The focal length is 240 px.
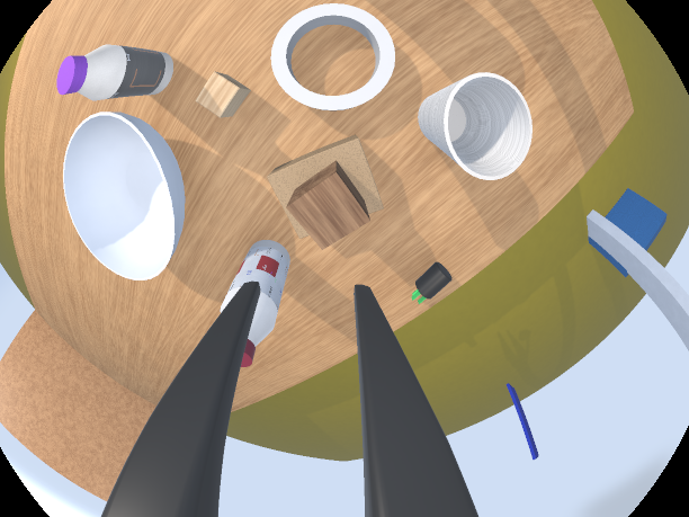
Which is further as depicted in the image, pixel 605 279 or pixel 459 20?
pixel 605 279

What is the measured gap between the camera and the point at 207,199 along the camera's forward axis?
0.766ft

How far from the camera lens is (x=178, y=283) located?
299mm

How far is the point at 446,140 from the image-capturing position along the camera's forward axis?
0.131 m

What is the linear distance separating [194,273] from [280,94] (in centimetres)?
25.4

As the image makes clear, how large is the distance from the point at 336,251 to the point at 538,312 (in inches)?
73.84

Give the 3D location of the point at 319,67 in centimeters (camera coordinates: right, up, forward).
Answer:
(-2.1, 17.1, 16.7)

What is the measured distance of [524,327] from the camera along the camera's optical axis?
1.448m

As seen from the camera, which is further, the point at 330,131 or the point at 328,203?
the point at 330,131

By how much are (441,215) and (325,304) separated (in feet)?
0.622

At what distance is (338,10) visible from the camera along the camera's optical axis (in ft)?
0.393

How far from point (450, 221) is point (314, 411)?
8.016ft

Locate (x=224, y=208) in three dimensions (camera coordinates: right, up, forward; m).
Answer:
(-0.133, 0.055, 0.241)

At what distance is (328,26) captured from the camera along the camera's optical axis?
143 millimetres

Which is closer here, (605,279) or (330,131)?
(330,131)

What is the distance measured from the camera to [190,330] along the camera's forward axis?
0.362m

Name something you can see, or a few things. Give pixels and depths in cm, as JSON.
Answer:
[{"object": "box", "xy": [316, 163], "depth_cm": 18.6}, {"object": "bottle", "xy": [271, 278], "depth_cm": 22.1}, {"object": "block", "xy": [329, 206], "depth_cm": 16.3}, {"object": "bowl", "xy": [124, 194], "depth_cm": 20.9}, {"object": "charger", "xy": [431, 282], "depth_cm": 27.5}, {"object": "cup", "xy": [480, 124], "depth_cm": 17.3}]

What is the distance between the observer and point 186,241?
26.1 cm
